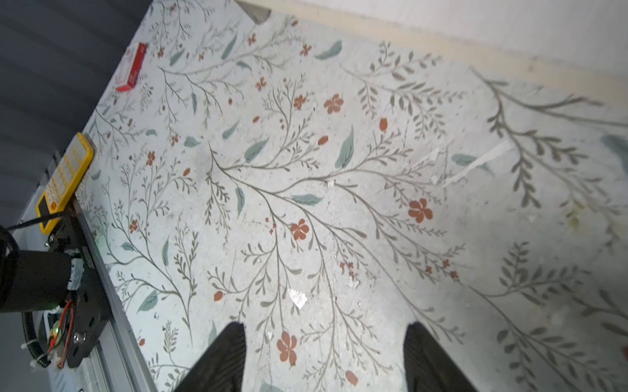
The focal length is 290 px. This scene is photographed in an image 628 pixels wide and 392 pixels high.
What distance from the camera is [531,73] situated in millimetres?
104

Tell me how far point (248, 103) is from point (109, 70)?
449mm

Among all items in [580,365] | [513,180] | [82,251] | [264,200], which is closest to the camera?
[580,365]

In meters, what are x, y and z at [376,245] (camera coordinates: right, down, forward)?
(0.040, 0.028, 0.183)

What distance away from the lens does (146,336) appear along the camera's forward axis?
0.286m

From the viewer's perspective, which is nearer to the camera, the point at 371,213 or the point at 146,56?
the point at 371,213

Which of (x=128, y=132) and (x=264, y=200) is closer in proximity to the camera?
(x=264, y=200)

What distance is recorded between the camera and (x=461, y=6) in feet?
0.379

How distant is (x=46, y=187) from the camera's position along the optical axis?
19.39 inches

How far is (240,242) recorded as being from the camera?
0.809 ft

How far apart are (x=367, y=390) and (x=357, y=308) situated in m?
0.040

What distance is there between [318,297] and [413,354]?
11.1 cm

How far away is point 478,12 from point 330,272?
0.156 metres

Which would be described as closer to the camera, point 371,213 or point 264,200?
point 371,213

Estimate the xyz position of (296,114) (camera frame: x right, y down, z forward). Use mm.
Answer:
(-15, -66, 243)

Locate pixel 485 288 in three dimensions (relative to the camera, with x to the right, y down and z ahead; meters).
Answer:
(0.088, 0.044, 0.147)

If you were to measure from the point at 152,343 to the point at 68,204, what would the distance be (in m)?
0.310

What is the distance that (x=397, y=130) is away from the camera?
0.190 m

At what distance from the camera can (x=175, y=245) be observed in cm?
29.2

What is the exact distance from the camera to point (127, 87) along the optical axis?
17.08 inches

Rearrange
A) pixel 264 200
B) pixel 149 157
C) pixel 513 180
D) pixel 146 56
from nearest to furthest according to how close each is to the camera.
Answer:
pixel 513 180 < pixel 264 200 < pixel 149 157 < pixel 146 56

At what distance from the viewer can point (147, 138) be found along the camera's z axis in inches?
14.78

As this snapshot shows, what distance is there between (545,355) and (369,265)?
3.58 inches
